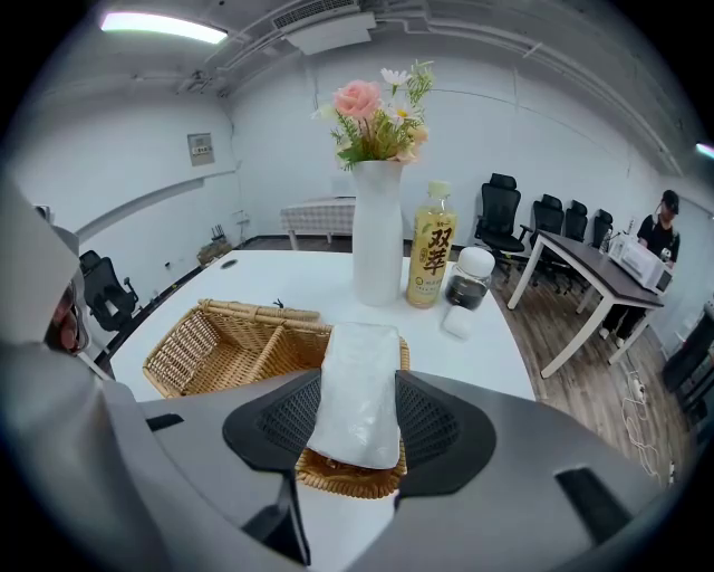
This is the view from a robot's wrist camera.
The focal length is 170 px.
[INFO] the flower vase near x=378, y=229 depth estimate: 24 cm
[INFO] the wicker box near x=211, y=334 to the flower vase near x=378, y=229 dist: 32 cm
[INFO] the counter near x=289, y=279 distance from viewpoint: 41 cm
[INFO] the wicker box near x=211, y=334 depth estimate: 22 cm
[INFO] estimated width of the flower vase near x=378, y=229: 8 cm
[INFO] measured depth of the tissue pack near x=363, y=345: 12 cm
